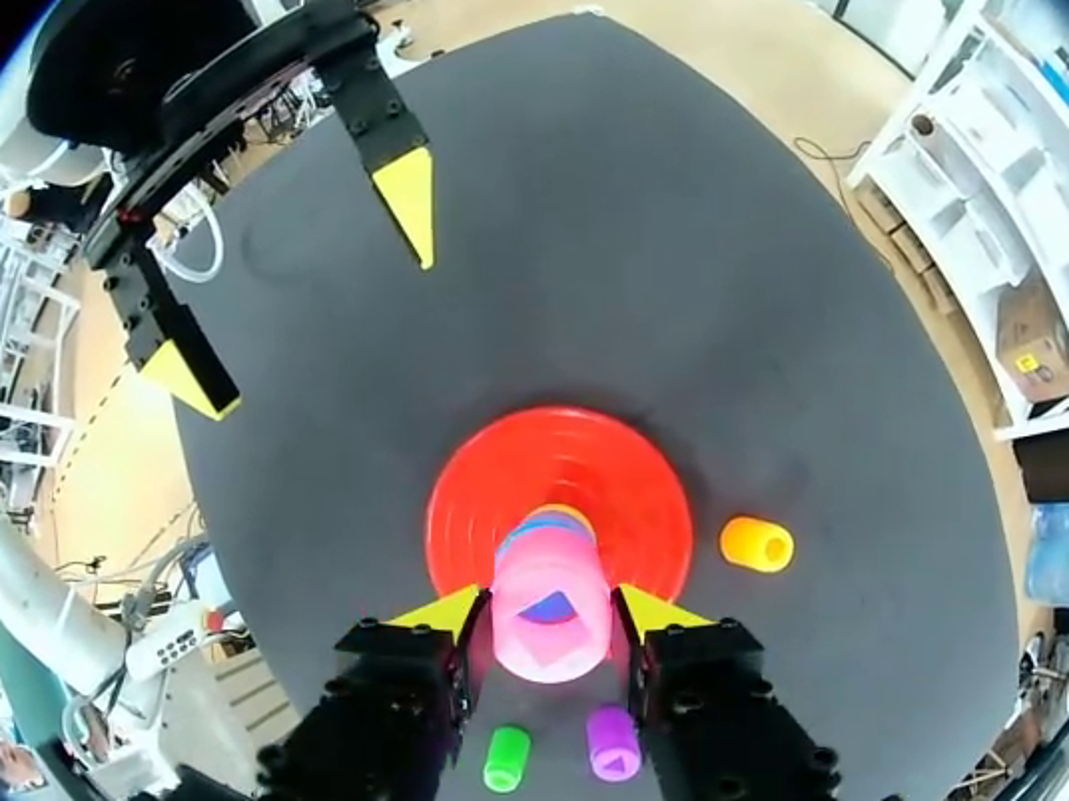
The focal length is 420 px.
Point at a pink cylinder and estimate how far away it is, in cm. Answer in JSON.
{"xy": [553, 606], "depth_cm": 10.0}
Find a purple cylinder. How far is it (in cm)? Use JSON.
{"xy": [611, 730], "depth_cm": 22.5}
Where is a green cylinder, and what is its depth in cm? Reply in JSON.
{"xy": [507, 750], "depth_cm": 22.6}
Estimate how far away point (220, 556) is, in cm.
28.4
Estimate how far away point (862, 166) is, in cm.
88.1
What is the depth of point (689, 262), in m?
0.287
